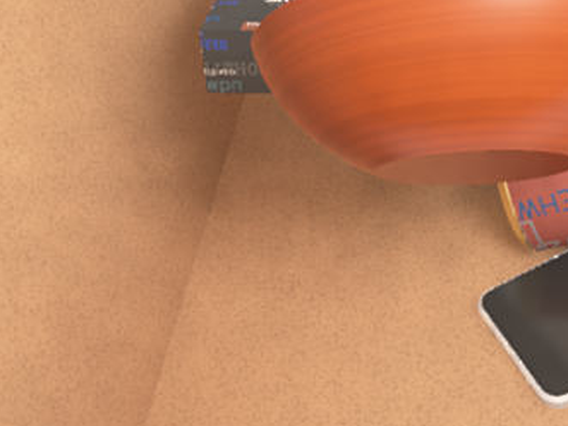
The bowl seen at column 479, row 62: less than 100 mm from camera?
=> No.
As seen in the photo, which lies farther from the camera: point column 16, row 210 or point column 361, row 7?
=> Point column 16, row 210.
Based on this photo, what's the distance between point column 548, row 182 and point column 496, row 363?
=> 87 mm.
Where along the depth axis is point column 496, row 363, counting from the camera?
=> 401 mm.
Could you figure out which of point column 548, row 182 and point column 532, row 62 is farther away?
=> Point column 548, row 182.
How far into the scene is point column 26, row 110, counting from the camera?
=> 355 mm.
